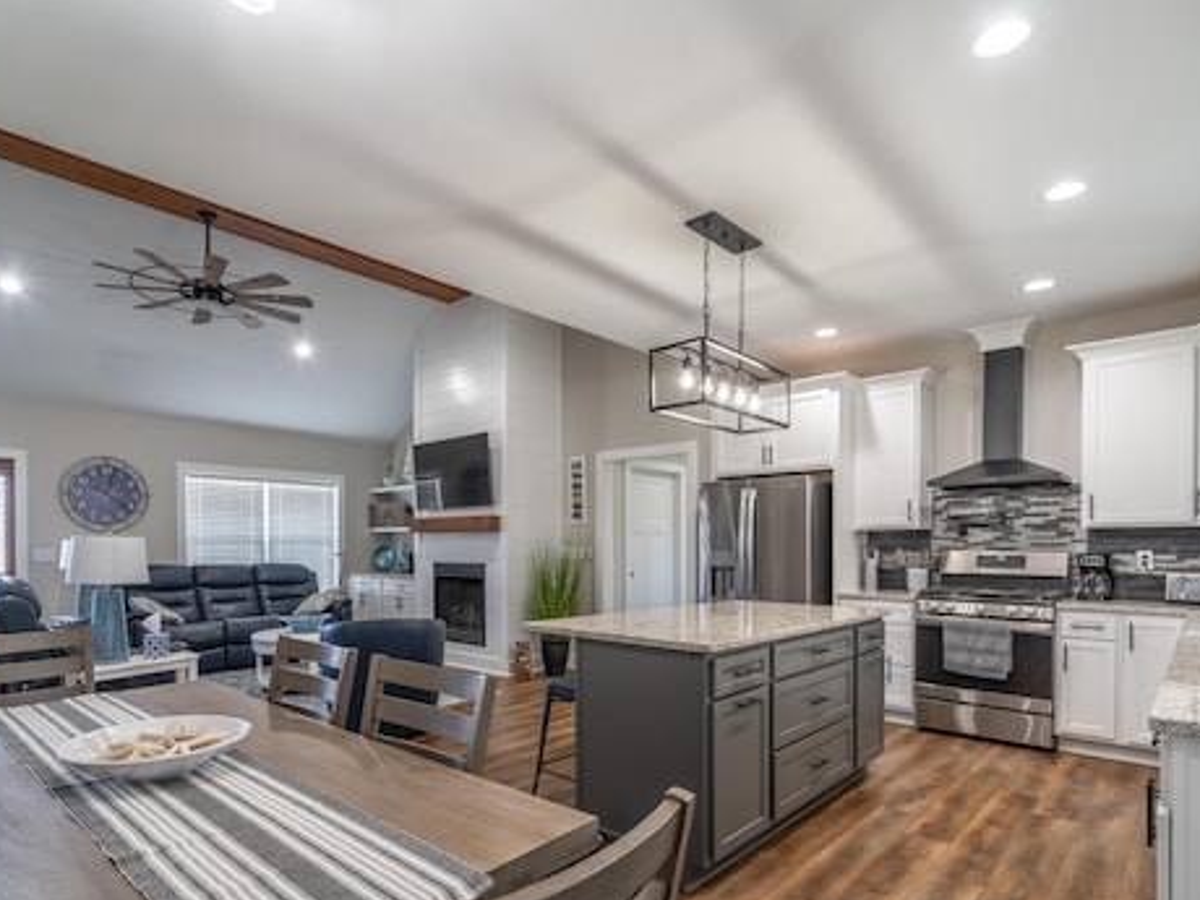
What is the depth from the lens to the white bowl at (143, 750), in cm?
139.5
